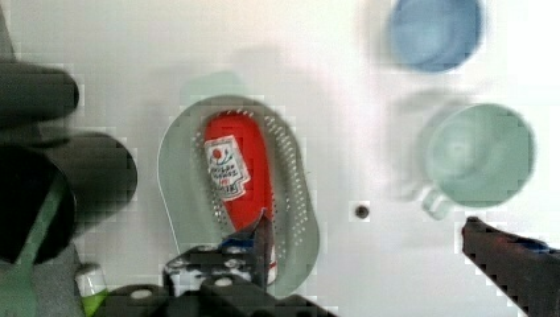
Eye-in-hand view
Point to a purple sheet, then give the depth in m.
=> This image doesn't seem to have a purple sheet in it.
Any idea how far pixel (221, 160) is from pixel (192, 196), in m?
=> approx. 0.056 m
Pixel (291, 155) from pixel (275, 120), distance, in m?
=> approx. 0.041 m
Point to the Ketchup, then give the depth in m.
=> (234, 172), 0.428 m
